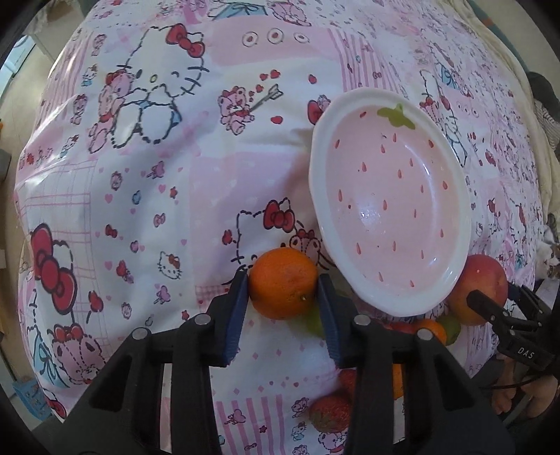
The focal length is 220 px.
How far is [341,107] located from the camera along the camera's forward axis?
0.14 m

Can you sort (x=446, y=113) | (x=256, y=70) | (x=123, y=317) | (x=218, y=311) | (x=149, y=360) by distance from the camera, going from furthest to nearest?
(x=446, y=113) > (x=256, y=70) > (x=123, y=317) > (x=218, y=311) > (x=149, y=360)

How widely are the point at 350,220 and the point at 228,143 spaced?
10.3cm

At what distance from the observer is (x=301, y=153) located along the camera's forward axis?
0.14 m

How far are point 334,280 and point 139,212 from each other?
5.44 inches

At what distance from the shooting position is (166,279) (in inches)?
4.76

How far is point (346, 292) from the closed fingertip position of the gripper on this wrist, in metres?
0.05

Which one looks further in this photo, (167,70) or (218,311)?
(167,70)

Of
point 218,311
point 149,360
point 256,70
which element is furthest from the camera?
point 256,70

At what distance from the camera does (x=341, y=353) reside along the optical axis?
0.06 metres

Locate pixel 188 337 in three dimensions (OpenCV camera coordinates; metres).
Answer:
(-0.032, 0.039, 0.062)

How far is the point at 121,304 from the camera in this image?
0.10 m

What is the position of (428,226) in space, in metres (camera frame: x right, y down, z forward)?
(0.147, 0.002, 0.181)

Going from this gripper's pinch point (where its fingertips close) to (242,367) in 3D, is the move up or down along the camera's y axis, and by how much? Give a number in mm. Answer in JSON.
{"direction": "down", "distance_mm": 56}

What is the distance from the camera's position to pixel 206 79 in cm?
13.4

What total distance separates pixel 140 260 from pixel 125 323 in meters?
0.04

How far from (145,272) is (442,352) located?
15.8 cm

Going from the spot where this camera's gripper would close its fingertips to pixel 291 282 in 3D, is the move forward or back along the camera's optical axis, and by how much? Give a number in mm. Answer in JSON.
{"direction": "back", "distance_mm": 25}

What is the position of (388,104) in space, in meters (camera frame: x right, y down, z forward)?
(0.101, -0.114, 0.163)

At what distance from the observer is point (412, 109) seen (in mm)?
167

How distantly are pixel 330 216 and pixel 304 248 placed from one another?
0.03 meters

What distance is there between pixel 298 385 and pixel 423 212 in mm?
188

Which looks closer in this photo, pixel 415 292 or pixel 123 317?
pixel 123 317

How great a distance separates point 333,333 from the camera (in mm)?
73

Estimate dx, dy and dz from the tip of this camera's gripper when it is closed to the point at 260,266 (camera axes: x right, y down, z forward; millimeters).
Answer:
(-11, -12, -18)

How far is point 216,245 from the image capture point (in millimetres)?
126
